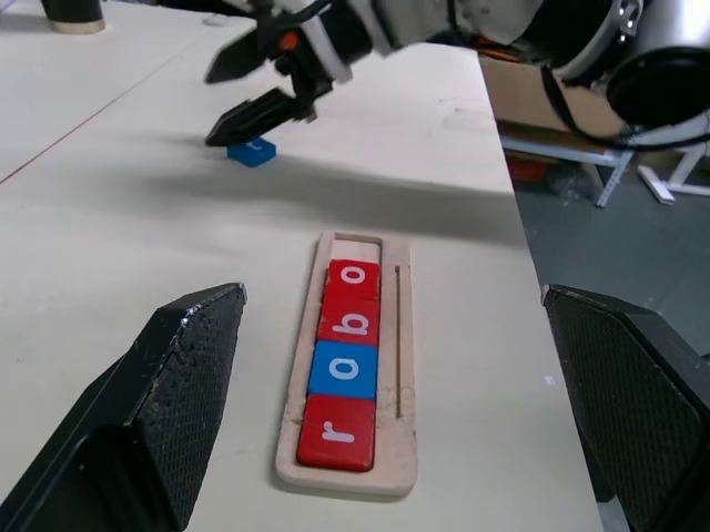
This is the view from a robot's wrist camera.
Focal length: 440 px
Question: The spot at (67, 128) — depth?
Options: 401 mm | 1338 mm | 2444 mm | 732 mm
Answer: 401 mm

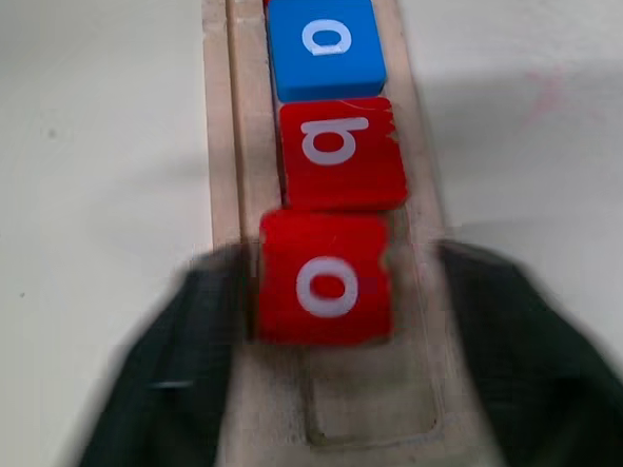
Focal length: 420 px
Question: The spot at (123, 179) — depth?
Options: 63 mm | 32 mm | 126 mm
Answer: 126 mm

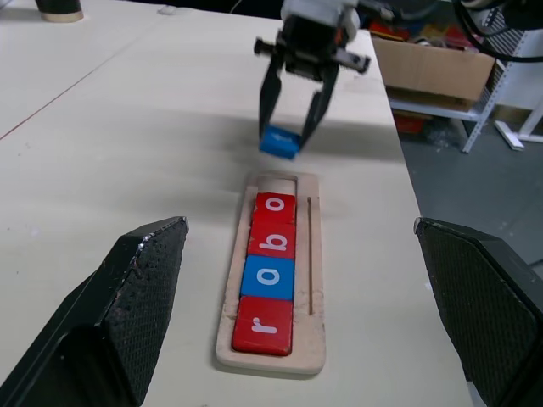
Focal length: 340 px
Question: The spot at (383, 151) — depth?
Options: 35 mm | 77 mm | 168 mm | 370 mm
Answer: 370 mm

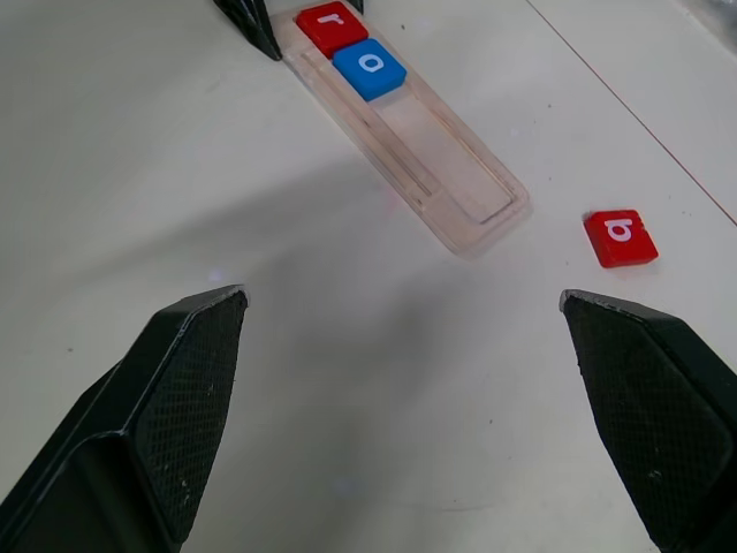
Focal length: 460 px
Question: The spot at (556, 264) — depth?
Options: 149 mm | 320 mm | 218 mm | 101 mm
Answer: 218 mm

